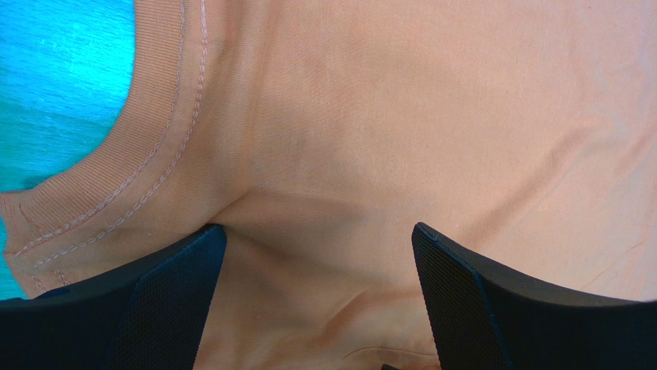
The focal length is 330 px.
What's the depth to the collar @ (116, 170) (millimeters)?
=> 133
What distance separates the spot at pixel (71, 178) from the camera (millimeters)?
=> 128
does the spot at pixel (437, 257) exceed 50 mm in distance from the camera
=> Yes.
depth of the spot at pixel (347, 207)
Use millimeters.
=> 164
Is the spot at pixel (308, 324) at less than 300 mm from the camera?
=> Yes.
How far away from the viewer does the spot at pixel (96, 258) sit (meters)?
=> 0.136
